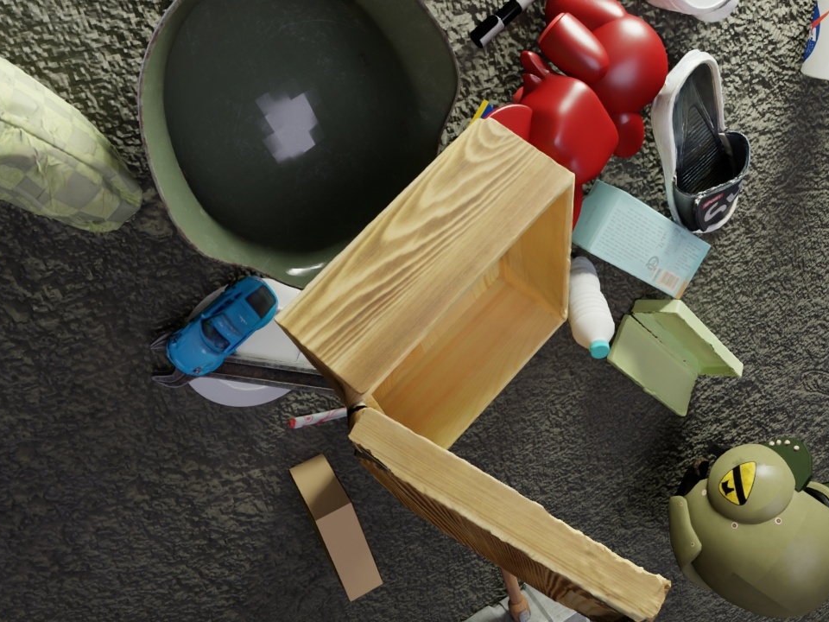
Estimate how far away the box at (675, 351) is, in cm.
100.2
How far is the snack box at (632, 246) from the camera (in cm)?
90.1
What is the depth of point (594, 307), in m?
0.82
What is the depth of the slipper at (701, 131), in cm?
86.7
